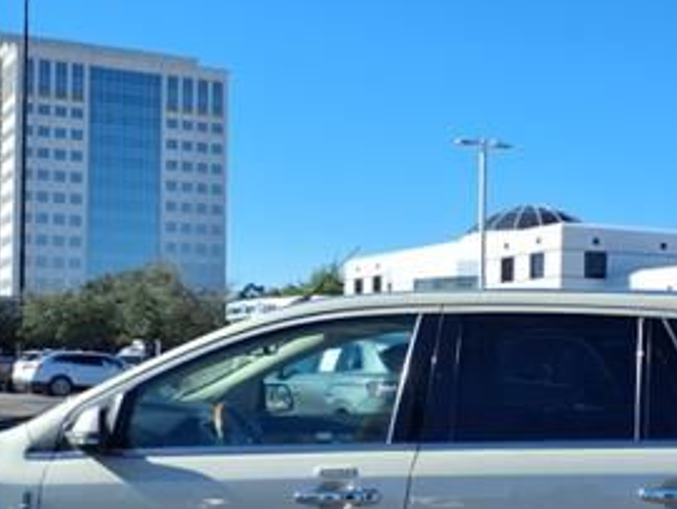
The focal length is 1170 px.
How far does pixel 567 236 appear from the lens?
70.0m

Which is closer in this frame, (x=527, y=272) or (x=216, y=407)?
(x=216, y=407)

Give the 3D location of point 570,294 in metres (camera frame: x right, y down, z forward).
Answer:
(0.79, 0.14, 3.91)

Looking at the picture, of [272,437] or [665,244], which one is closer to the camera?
[272,437]

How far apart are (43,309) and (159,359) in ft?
260

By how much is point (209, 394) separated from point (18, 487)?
69 centimetres

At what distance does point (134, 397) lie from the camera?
4.01 metres

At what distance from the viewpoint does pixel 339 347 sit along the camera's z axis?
409cm

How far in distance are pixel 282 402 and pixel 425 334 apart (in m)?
0.55

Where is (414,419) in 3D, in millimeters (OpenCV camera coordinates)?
(253, 548, 3819)

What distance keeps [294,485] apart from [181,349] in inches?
25.3

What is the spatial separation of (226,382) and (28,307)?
265ft

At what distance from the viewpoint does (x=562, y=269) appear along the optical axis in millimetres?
69317

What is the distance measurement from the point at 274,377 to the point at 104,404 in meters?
0.58

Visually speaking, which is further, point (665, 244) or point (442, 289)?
point (665, 244)

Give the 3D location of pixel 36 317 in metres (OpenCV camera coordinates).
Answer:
(-20.21, 4.32, 80.55)

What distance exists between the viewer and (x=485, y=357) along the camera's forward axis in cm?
389

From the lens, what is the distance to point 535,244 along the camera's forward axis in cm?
7210

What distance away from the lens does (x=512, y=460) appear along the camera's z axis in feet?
11.9

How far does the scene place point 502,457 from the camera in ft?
12.0

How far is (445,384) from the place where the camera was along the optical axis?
12.7ft
